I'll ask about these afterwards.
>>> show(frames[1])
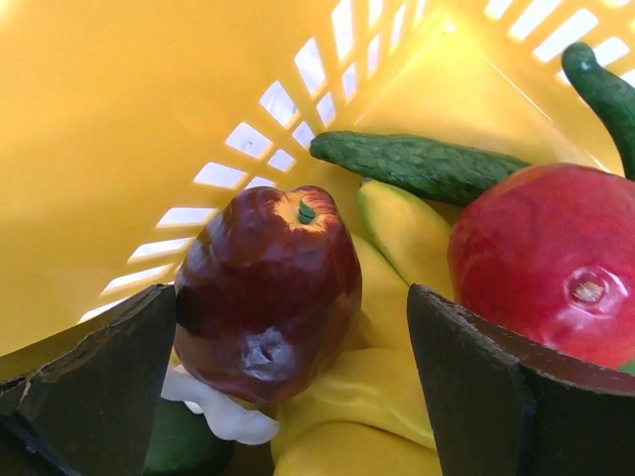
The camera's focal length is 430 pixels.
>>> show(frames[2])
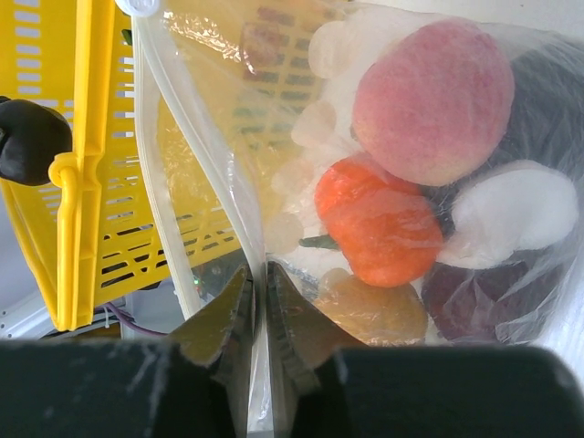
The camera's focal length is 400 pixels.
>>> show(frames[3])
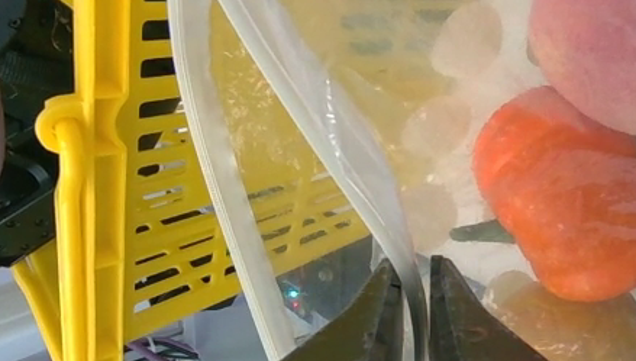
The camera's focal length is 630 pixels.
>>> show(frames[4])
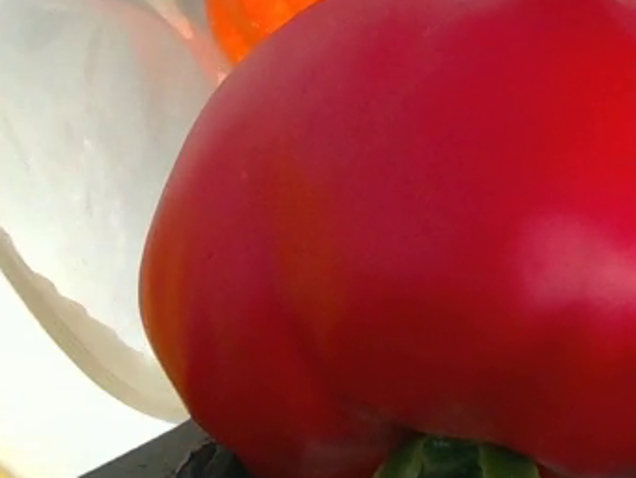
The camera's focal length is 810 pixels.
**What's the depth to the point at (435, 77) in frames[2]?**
Around 18.5 cm.

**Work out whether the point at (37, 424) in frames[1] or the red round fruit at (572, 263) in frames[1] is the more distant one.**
The red round fruit at (572, 263) in frames[1] is further away.

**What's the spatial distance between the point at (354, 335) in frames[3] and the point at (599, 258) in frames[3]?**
It comes to 13.5 cm.

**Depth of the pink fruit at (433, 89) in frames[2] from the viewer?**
It's 18.6 cm away.

